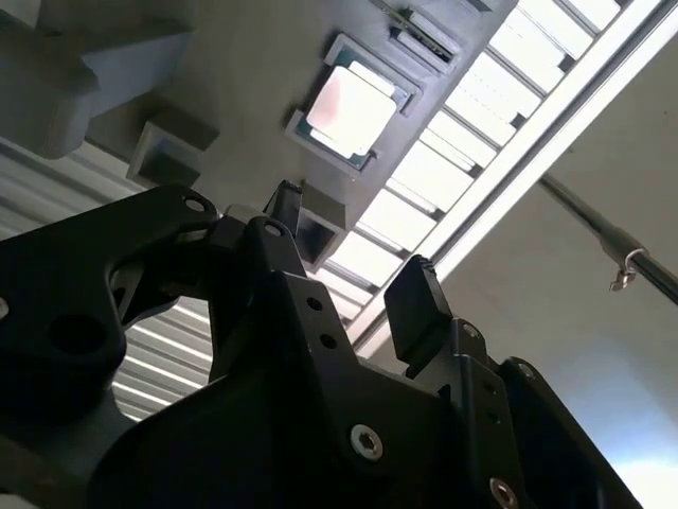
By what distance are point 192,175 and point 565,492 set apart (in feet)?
0.827

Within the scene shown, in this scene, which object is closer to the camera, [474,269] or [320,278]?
[320,278]

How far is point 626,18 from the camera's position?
0.778 ft

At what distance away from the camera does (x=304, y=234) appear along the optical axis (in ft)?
0.966

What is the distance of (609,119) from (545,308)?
641 mm

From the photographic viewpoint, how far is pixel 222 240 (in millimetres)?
102

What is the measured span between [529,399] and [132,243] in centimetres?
9.7

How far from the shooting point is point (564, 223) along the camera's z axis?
1248mm

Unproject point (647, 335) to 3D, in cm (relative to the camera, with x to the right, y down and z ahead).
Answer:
(114.3, 30.2, 152.9)

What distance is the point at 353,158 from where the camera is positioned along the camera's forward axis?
0.261 m

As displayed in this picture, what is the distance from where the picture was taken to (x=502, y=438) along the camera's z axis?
7.8cm

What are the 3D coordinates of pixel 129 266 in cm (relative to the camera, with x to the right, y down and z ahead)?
(-4.1, 0.3, 8.2)

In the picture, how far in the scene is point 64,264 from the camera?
7.1cm

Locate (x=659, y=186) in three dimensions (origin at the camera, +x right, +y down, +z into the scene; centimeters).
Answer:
(92.2, -19.4, 118.9)

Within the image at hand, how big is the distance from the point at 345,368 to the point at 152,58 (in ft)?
0.592

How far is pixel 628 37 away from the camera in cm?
24.2

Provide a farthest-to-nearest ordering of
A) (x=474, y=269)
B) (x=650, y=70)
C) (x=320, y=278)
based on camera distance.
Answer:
(x=474, y=269) → (x=650, y=70) → (x=320, y=278)

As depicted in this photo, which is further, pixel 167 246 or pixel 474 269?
pixel 474 269

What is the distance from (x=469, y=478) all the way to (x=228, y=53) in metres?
0.243

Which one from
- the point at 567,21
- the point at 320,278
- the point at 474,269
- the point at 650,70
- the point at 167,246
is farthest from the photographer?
the point at 474,269

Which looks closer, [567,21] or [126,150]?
[567,21]

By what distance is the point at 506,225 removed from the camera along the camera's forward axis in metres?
1.246

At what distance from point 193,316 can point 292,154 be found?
16.7cm
